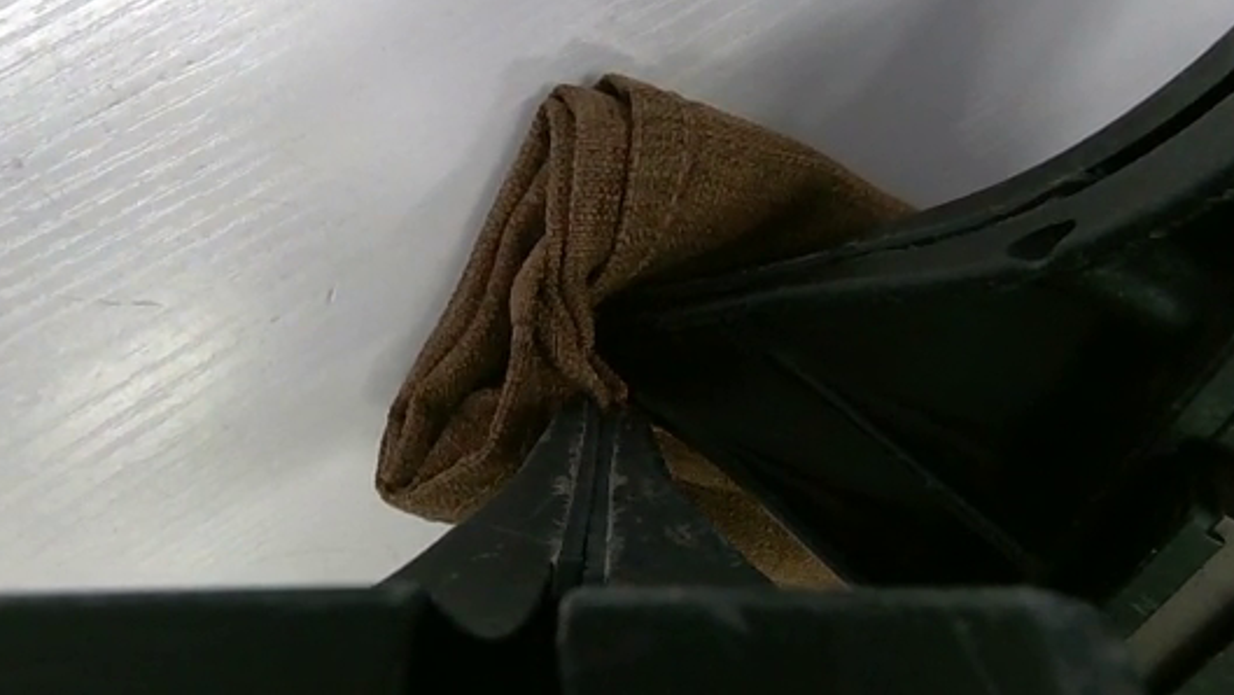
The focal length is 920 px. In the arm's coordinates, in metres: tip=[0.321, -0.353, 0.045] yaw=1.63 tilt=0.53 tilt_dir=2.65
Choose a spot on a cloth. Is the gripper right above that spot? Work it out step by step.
Cloth: at (637, 185)
Where the gripper would land: (563, 339)
Offset right in the image ≈ 0.009 m
Offset up in the image ≈ 0.036 m
Image right, in the arm's axes = (cos(yaw), sin(yaw)) = (cos(1.63), sin(1.63)) = (-0.059, 0.998)
Image up, in the arm's axes = (-sin(yaw), cos(yaw)) = (-0.998, -0.059)
Move = offset right * image right + offset up * image up = 0.009 * (-0.059, 0.998) + 0.036 * (-0.998, -0.059) = (-0.036, 0.007) m
Target = tip + move = (0.321, -0.353) + (-0.036, 0.007) = (0.285, -0.346) m
Length of the move = sqrt((-0.036)^2 + 0.007^2) = 0.037 m
Lined up (within 0.02 m)? 0.037 >= 0.02, so no
